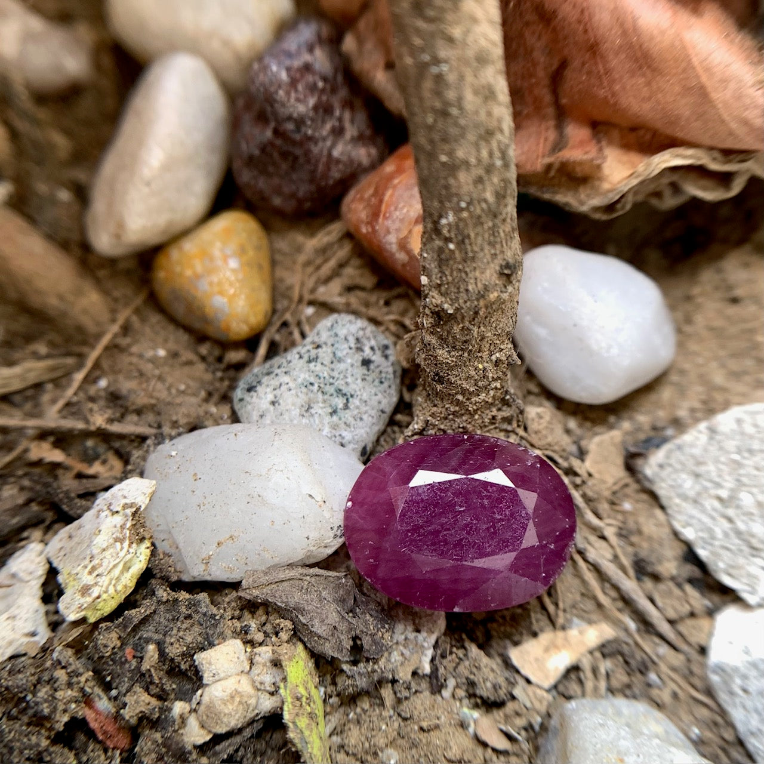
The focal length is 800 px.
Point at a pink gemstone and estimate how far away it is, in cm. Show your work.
Pixel: (459, 524)
Edge pixels: (344, 520), (573, 526)
Span in the image = sqrt((573 - 344)^2 + (526 - 520)^2) = 229 px
Real span ≈ 1.5 cm
Distance = focal length * real span / span in the image = 800 * 1.5 / 229 = 5.2 cm
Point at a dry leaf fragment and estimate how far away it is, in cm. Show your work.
Pixel: (322, 608)
Edge pixels: (248, 573), (389, 640)
Span in the image = sqrt((389 - 248)^2 + (640 - 573)^2) = 156 px
Real span ≈ 1.0 cm
Distance = focal length * real span / span in the image = 800 * 1.0 / 156 = 5.1 cm
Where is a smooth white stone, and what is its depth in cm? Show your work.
Pixel: (248, 499)
Edge pixels: (146, 515), (354, 482)
Span in the image = sqrt((354 - 146)^2 + (515 - 482)^2) = 211 px
Real span ≈ 1.4 cm
Distance = focal length * real span / span in the image = 800 * 1.4 / 211 = 5.3 cm
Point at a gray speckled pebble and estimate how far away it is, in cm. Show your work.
Pixel: (329, 384)
Edge pixels: (234, 401), (399, 371)
Span in the image = sqrt((399 - 234)^2 + (401 - 371)^2) = 168 px
Real span ≈ 1.2 cm
Distance = focal length * real span / span in the image = 800 * 1.2 / 168 = 5.7 cm
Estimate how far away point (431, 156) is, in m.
0.04
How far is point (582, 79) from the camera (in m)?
0.06
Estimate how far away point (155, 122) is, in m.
0.06
